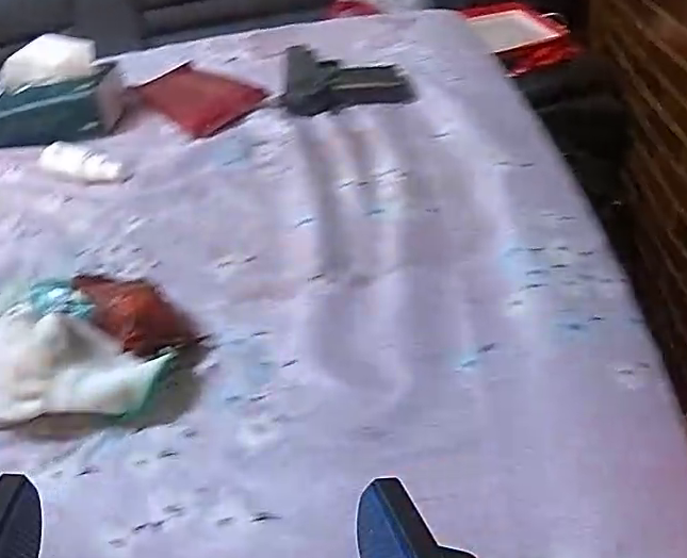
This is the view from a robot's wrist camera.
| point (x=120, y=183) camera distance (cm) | 51.2 |
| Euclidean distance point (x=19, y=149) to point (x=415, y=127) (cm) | 39.2 |
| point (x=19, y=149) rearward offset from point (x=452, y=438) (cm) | 31.3 |
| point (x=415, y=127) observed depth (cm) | 52.4 |
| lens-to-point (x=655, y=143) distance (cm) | 98.2 |
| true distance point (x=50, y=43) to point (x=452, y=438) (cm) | 55.7 |
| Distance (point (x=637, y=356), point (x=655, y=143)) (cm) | 81.5 |
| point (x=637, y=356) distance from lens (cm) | 30.7 |
